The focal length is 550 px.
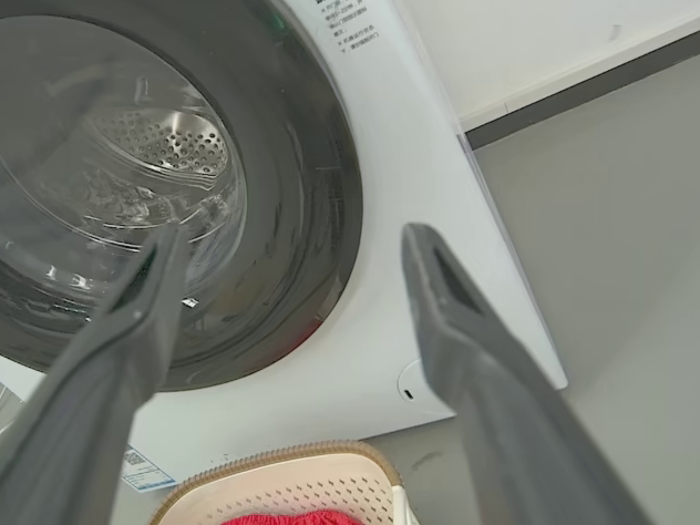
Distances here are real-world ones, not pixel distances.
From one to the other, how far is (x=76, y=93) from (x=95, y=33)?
0.069m

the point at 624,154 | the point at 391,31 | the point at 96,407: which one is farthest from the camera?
the point at 624,154

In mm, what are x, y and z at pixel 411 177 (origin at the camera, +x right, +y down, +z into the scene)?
(50, -71, 462)

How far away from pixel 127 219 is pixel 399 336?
0.996 ft

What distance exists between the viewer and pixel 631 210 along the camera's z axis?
81.9cm

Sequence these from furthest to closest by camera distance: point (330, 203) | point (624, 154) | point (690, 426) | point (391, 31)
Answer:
point (624, 154) → point (690, 426) → point (330, 203) → point (391, 31)

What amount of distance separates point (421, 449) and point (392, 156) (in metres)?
0.401

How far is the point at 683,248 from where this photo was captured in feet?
2.419

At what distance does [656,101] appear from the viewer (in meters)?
0.957

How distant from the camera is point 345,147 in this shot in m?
0.398

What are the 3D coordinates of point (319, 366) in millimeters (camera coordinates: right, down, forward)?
(-36, 113, 616)

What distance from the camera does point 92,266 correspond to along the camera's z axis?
0.571 meters

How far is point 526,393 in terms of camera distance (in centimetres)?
7.9

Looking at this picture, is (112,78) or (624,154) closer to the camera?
(112,78)

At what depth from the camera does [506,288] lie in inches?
21.35

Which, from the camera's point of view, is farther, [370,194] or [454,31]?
[454,31]

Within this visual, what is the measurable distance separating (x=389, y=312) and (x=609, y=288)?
1.130 feet

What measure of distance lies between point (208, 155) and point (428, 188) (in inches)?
8.00

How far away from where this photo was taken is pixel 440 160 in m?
0.452

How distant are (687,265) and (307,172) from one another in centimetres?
54.0

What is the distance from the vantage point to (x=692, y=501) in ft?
1.788

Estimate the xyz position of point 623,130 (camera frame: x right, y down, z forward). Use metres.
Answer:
(0.449, -0.221, 0.944)

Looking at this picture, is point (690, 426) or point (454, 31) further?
point (454, 31)
